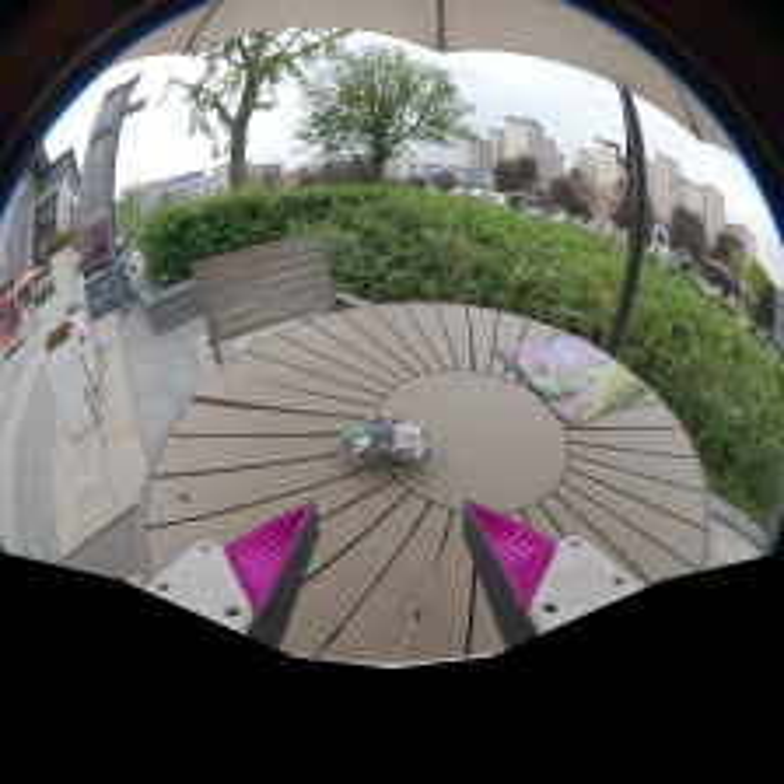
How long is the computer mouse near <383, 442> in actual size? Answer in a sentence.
The estimate for the length of the computer mouse near <383, 442> is 92 millimeters.
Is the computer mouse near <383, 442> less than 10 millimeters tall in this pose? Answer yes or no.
No
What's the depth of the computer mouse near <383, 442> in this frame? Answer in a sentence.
The computer mouse near <383, 442> lies at roughly 309 millimeters from the camera.
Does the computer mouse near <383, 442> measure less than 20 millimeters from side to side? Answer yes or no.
No
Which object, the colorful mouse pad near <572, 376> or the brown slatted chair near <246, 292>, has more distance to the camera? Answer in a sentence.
Comparing how far the colorful mouse pad near <572, 376> and the brown slatted chair near <246, 292> are from the camera, the farther is the brown slatted chair.
